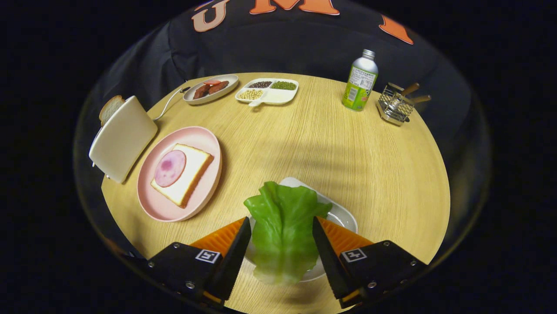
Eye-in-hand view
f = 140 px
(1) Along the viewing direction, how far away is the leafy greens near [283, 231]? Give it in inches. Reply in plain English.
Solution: Close to 4.9 inches.
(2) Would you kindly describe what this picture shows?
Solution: A two-fingered gripper is positioned at a green lettuce leaf over a tray on a light wooden table, with a slice of bread topped with a round pink slice on a pink plate, a bottle, a white appliance and other dishes of food around it, in front of a dark cloth backdrop.
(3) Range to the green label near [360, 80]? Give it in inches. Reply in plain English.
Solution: Estimated at 8.7 inches.
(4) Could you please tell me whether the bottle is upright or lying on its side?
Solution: It is standing upright.
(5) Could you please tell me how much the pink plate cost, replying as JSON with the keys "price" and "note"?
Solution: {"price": null, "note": "I'm sorry, but the price of the plate can't be told from the photo."}
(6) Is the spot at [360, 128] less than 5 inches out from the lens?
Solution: No.
